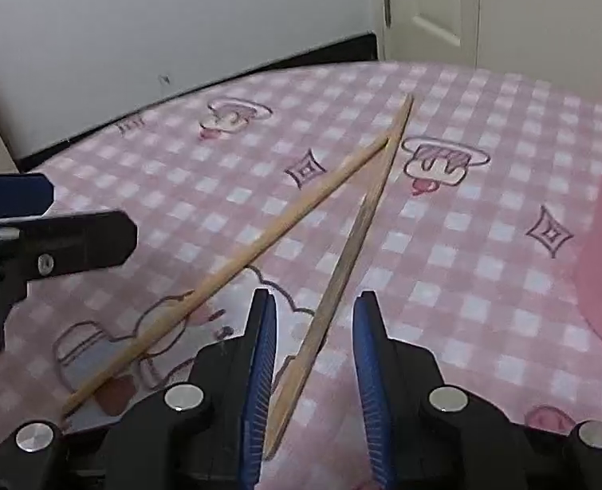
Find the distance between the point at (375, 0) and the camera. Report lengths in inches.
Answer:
Roughly 63.2 inches
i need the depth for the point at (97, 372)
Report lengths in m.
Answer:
Roughly 0.210 meters
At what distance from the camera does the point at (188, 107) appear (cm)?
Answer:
Roughly 35.9 centimeters
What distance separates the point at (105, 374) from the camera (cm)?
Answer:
Roughly 20.9 centimeters
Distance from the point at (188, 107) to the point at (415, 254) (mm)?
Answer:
Roughly 217 millimeters
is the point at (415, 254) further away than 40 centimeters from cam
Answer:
No
